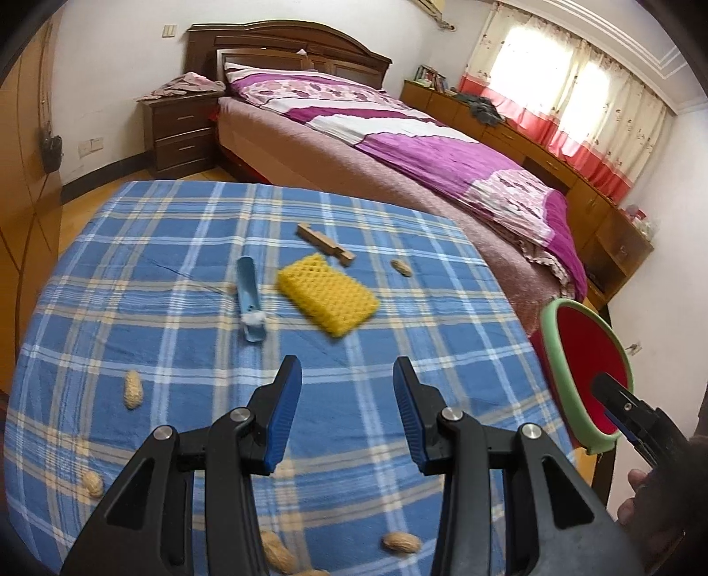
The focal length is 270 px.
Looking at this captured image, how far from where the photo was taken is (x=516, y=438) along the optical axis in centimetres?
6.5

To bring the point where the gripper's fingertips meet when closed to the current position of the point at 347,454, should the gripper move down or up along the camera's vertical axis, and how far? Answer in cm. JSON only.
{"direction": "down", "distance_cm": 7.5}

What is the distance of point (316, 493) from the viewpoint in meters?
0.137

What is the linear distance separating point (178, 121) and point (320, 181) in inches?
39.27

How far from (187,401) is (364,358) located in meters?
0.141

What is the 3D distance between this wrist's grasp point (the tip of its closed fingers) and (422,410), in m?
0.056

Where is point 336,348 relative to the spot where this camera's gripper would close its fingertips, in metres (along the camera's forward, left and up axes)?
(0.087, 0.011, -0.010)

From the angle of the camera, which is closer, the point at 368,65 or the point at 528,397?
the point at 528,397

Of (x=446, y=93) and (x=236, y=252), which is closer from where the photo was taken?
(x=236, y=252)

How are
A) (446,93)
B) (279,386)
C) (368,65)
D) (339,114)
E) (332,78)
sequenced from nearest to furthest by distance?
(279,386), (339,114), (332,78), (368,65), (446,93)

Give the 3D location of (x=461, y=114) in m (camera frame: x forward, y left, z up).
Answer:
(2.408, -1.247, 2.014)

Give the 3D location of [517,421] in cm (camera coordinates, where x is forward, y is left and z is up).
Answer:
(20.7, -16.2, -12.5)

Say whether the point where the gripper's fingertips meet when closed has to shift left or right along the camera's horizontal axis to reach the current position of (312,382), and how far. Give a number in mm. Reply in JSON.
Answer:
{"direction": "left", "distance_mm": 28}

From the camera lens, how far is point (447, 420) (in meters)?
0.074

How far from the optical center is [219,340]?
0.191 m

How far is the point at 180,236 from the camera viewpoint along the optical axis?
25.0cm

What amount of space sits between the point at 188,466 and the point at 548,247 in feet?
2.739

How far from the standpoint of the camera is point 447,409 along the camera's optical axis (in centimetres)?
7.8

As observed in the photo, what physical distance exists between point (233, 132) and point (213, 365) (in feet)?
4.688

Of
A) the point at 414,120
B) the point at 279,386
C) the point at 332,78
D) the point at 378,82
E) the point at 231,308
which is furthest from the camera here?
the point at 378,82

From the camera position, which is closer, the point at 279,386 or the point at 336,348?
the point at 279,386

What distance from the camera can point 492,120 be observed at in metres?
2.204

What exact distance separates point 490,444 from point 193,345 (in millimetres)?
200

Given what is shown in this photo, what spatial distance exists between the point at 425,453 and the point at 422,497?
0.431 ft

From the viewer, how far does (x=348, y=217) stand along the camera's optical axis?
35.5cm

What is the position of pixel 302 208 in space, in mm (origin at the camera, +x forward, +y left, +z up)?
(342, 63, 111)

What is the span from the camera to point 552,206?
985mm
